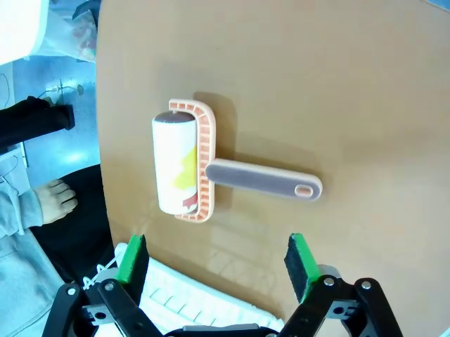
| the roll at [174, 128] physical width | 1.8 inches |
